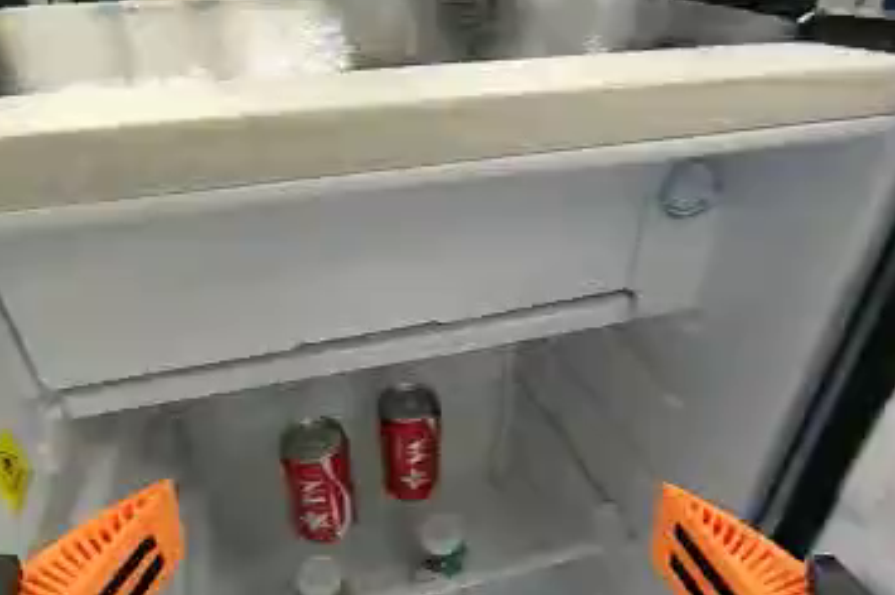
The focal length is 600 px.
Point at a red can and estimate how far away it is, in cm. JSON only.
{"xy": [409, 407], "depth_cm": 53.3}
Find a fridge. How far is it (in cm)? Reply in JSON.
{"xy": [868, 298], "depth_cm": 28.7}
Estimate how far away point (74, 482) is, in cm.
34.0
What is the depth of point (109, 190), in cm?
17.9
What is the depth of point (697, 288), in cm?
39.2
